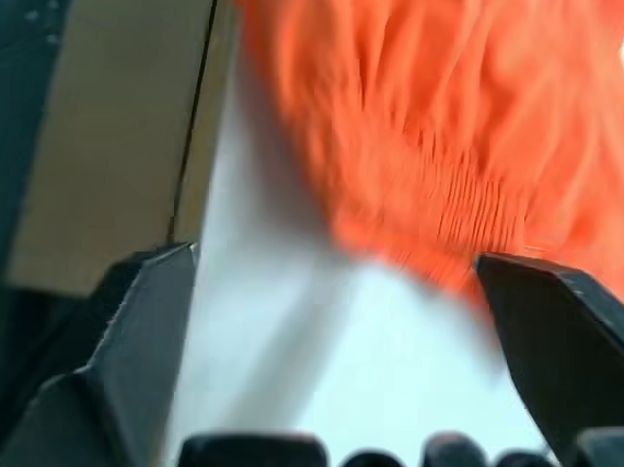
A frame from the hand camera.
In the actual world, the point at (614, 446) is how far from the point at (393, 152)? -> roughly 3.7 inches
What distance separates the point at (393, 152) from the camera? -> roughly 5.1 inches
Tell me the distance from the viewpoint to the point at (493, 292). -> roughly 3.7 inches
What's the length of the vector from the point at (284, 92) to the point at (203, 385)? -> roughly 3.6 inches
